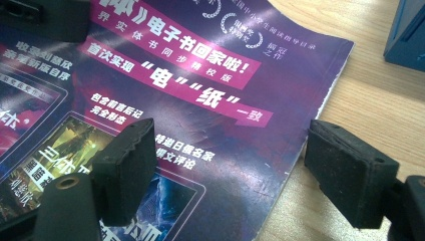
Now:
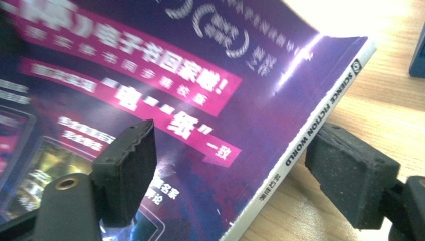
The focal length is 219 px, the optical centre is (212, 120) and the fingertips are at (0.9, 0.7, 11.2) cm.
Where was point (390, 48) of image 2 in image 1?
[367, 33]
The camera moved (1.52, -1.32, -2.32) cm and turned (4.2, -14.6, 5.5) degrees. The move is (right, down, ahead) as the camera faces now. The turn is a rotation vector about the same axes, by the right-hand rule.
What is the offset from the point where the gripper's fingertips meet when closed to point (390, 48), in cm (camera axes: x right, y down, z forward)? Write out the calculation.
In image 1: (367, 33)
Lens distortion: small
Without the rotation = (367, 33) rotated by (-4.2, 14.6, -5.5) degrees = (452, 12)
Parallax in x = 452 − 390 = 62 px
Pixels from centre = 452 − 212 = 240 px
Depth = (focal length × move right − pixels from centre × move ahead) ÷ parallax = (219 × 1.52 − 240 × (-2.32)) ÷ 62 = (332.88 − (-556.8)) ÷ 62 = 889.68 ÷ 62 = 14.3 cm
Right of the camera ≈ 11.8 cm
Down from the camera ≈ -4.8 cm
Offset = (right, down, depth) − fingertips = (11.8, -4.8, 14.3) − (0.9, 0.7, 11.2) = (10.9, -5.5, 3.1) cm
Between the fingers? no
